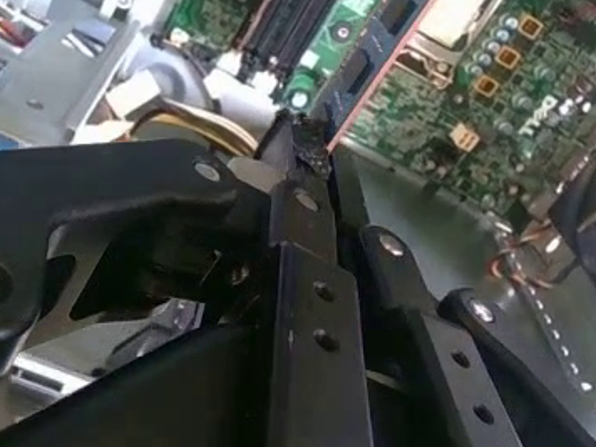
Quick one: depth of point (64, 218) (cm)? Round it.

8 cm.

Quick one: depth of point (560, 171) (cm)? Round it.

39 cm.

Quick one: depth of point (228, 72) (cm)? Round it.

35 cm.

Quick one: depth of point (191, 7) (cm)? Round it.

33 cm.

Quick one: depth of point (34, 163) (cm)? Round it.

9 cm.

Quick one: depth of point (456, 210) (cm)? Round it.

40 cm.

